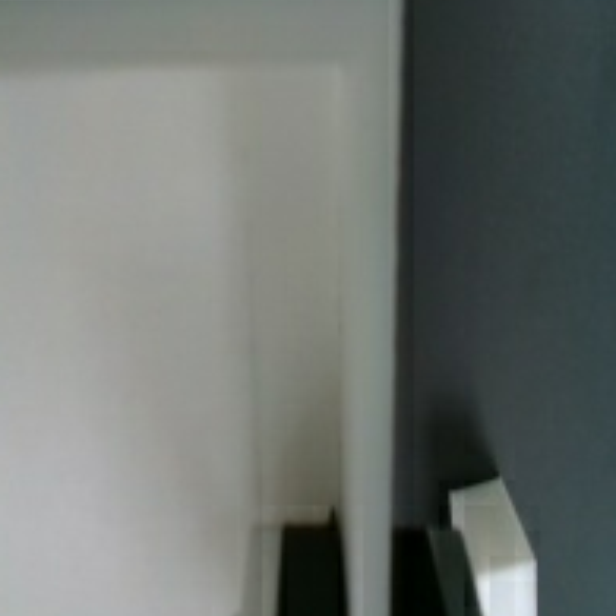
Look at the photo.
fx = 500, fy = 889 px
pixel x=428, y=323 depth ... 7.2 inches.
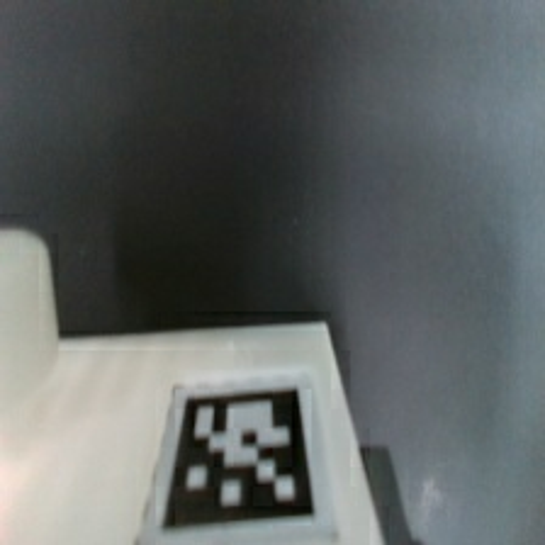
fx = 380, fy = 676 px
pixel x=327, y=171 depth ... 3.2 inches.
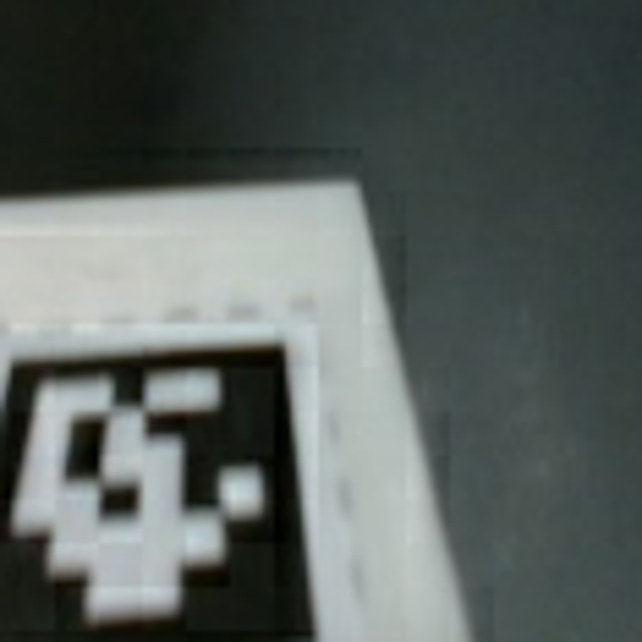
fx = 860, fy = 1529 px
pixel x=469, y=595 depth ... 6.0 inches.
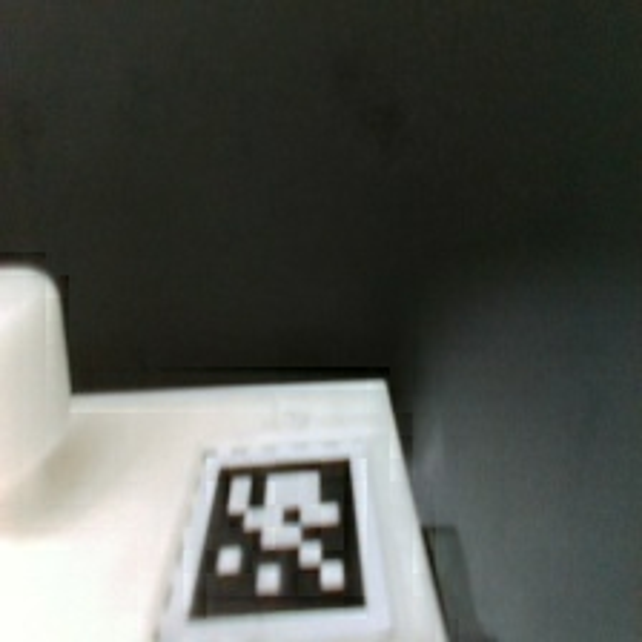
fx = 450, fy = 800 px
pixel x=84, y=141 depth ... 3.3 inches.
